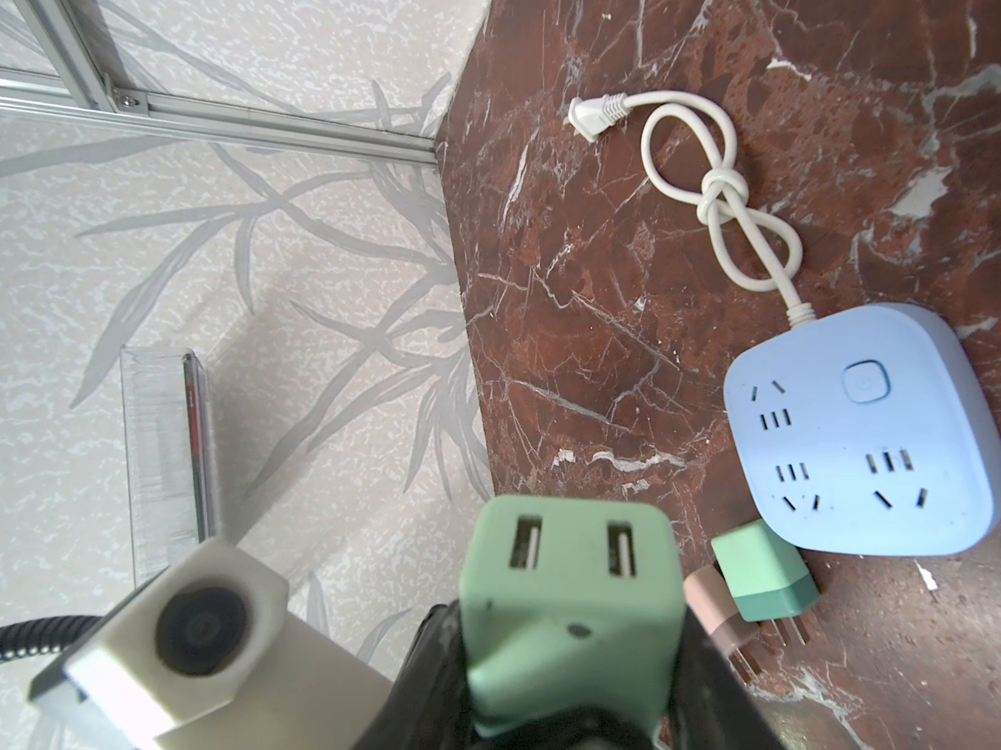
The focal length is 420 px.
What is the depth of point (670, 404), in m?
0.312
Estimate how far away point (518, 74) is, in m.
0.432
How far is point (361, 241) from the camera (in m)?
0.663
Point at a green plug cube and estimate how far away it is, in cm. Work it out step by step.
Position in the image: (572, 574)
Edge pixels: (461, 617), (685, 611)
Size in the image = sqrt((685 - 461)^2 + (617 - 611)^2) = 224 px
Actual size: about 3.8 cm
Distance = focal length * actual size / size in the image = 420 * 3.8 / 224 = 7.1 cm
